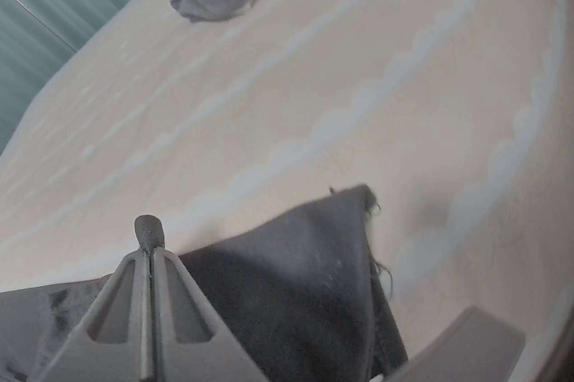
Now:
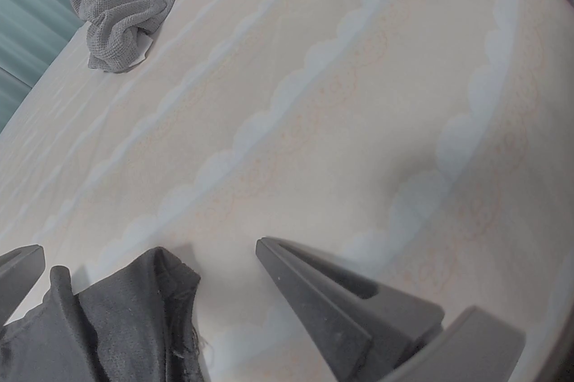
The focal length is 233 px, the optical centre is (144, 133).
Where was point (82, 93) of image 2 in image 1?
[163, 41]
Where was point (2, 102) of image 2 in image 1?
[44, 62]
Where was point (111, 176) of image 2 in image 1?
[233, 106]
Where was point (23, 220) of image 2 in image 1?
[88, 160]
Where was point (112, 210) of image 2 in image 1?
[242, 137]
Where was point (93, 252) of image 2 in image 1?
[218, 180]
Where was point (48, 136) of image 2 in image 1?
[118, 82]
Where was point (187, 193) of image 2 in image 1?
[345, 114]
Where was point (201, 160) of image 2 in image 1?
[354, 86]
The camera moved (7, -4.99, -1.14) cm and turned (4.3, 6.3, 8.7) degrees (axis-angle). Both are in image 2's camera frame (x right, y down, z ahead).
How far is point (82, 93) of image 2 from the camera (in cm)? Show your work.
In image 1: (163, 41)
Lens distortion: small
With the camera's turn undone = (163, 41) rotated by (-4.3, -6.3, -8.7) degrees = (125, 61)
Shift in x = 125 - 82 = 43 px
Pixels from centre = 125 - 144 = -19 px
Depth = (focal length × move right - pixels from centre × move ahead) / shift = (233 × 7 - (-19) × (-1.14)) / 43 = (1631 - 21.66) / 43 = 1609.34 / 43 = 37.4 cm
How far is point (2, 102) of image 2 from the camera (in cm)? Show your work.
In image 1: (44, 62)
Lens distortion: too large to triangulate
Depth by eye ≈ 154.2 cm
